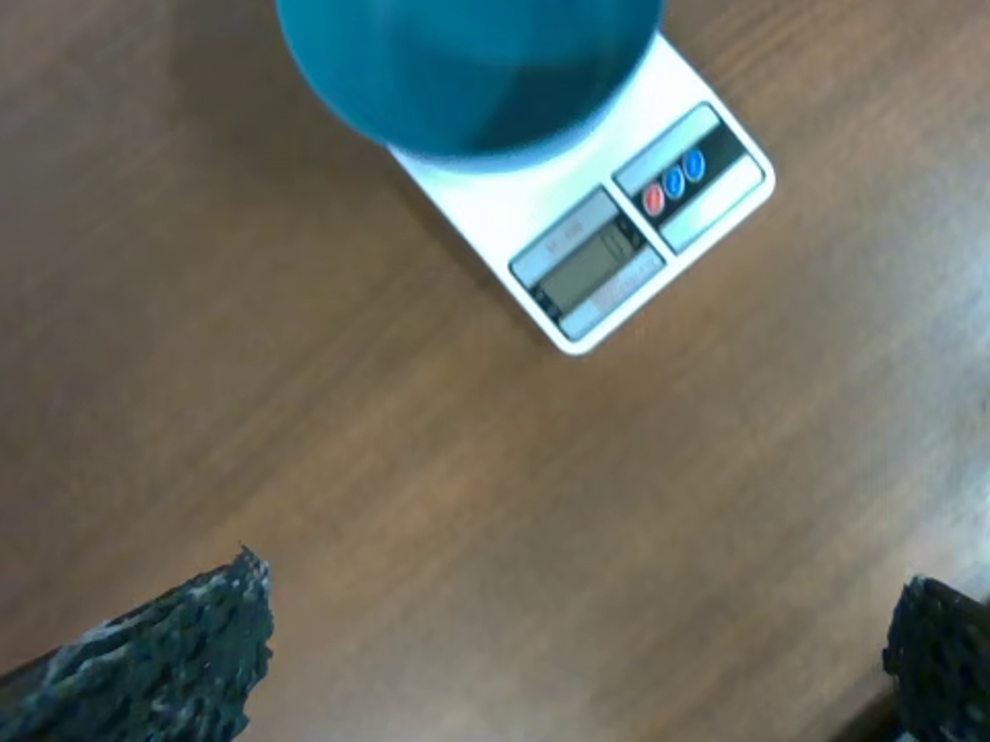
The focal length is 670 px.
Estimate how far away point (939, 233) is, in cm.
37.9
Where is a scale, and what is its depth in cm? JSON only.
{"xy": [586, 225], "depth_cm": 35.8}
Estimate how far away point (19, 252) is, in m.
0.381
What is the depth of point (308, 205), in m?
0.381
